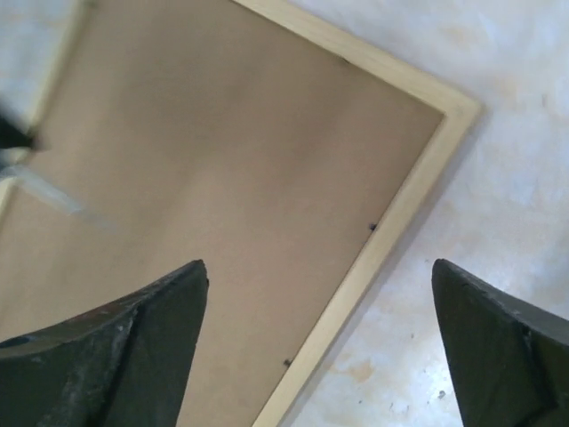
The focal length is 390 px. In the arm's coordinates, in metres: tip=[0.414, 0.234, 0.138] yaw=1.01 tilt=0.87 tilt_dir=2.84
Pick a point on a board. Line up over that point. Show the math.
Board: pixel (250, 137)
Where the gripper would land: (371, 240)
Gap right in the picture ≈ -0.091 m
Gap up in the picture ≈ 0.073 m
Picture right, in the arm's axes = (cos(yaw), sin(yaw)) = (cos(1.01), sin(1.01)) = (0.532, 0.847)
Picture up, in the arm's axes = (-sin(yaw), cos(yaw)) = (-0.847, 0.532)
Move = gap right · picture right + gap up · picture up = -0.091 · (0.532, 0.847) + 0.073 · (-0.847, 0.532) = (-0.110, -0.038) m
Target = tip + move = (0.414, 0.234) + (-0.110, -0.038) = (0.304, 0.196) m
Length of the move = √((-0.110)² + (-0.038)²) = 0.116 m
Already lined up (within 0.02 m)? 0.116 ≥ 0.02, so no
